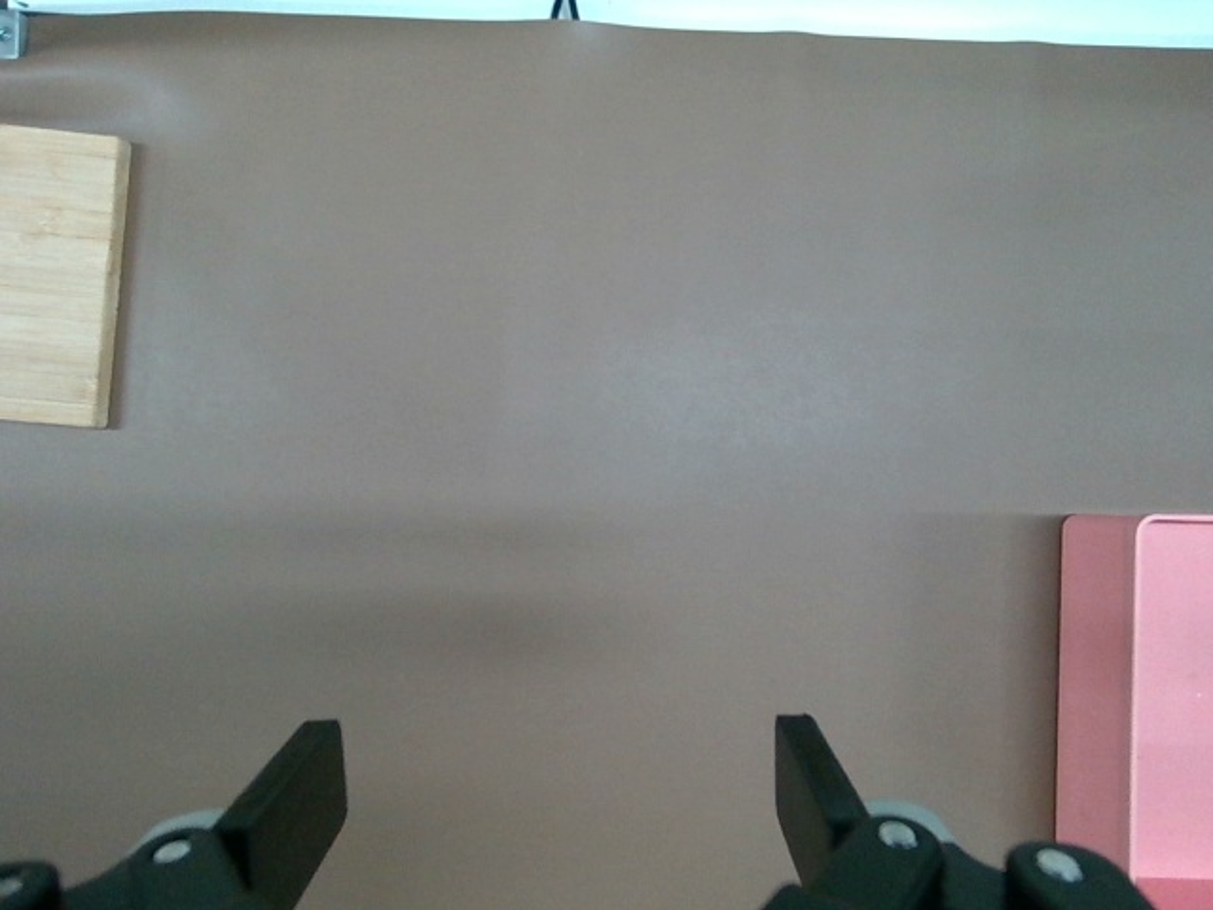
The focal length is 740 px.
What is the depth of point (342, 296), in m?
0.607
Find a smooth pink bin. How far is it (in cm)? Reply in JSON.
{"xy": [1134, 702], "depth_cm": 50.3}
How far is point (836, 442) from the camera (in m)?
0.604
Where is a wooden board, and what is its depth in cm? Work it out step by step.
Position in the image: (61, 179)
Opposite edges: (43, 421), (65, 134)
Size in the image = sqrt((65 - 43)^2 + (421 - 134)^2) = 288 px
Real size ≈ 23.5 cm
Depth = focal length * real size / size in the image = 740 * 23.5 / 288 = 60.4 cm
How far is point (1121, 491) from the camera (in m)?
0.602
